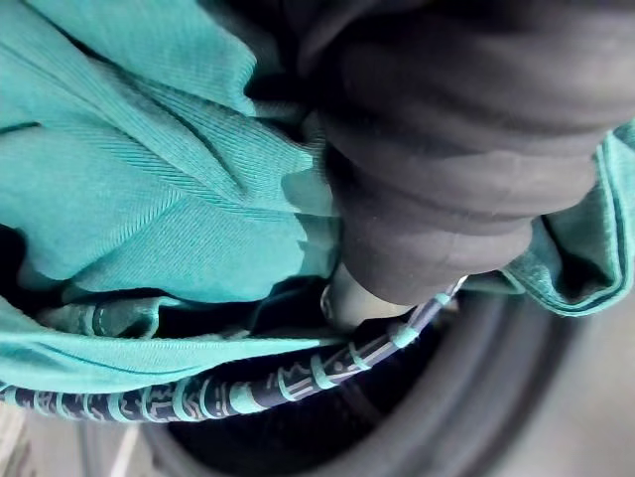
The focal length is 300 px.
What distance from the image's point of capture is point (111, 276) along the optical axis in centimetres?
8.1

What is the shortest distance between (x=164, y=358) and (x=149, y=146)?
0.057 m

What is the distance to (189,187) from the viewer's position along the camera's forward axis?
68mm

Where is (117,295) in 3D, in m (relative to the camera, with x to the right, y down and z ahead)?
(-0.058, 0.013, 0.084)

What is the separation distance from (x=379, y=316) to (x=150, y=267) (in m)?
0.063

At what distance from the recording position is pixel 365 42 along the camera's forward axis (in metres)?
0.052

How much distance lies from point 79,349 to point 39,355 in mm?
13

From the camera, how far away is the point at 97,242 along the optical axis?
0.076 metres

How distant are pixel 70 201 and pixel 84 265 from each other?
0.061ft

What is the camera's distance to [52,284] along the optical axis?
84 millimetres

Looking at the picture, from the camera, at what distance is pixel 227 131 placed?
0.061 m

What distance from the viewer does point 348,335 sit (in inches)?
3.62

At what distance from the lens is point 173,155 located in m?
0.061

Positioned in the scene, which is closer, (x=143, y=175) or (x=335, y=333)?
(x=143, y=175)

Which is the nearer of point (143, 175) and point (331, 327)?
point (143, 175)

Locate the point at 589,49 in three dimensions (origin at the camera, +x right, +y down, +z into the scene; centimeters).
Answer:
(3.6, -2.7, 4.0)

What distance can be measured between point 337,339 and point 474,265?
0.147ft

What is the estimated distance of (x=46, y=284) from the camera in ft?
0.275

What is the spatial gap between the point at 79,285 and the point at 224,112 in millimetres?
65

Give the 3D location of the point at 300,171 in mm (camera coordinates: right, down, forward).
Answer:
(-5, -17, 64)
